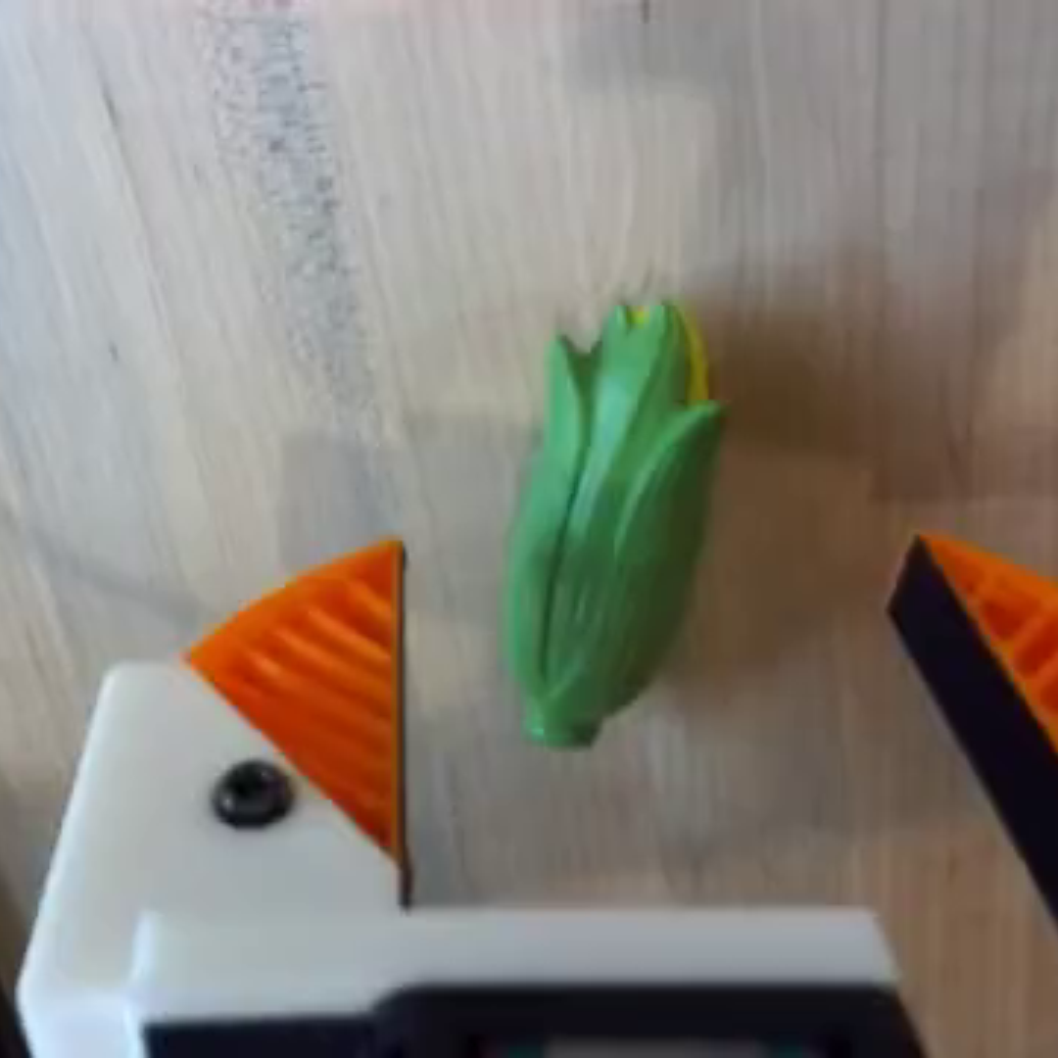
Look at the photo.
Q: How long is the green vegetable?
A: 8.9 centimeters end to end.
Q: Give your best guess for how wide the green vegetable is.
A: Close to 3.4 centimeters.
